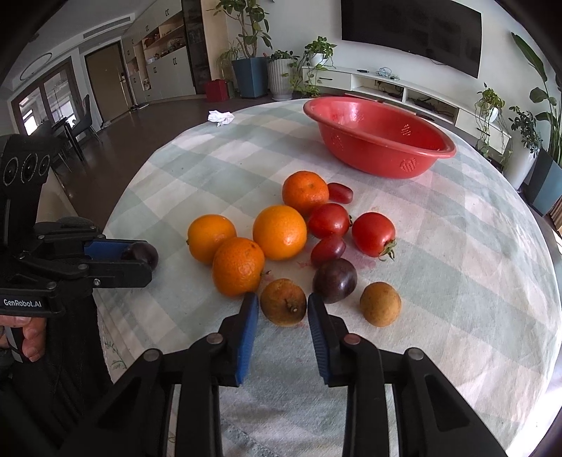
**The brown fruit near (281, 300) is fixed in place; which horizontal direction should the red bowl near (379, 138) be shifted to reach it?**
Left

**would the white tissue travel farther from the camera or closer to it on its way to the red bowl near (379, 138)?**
Closer

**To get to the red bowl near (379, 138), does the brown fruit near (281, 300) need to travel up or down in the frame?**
Up

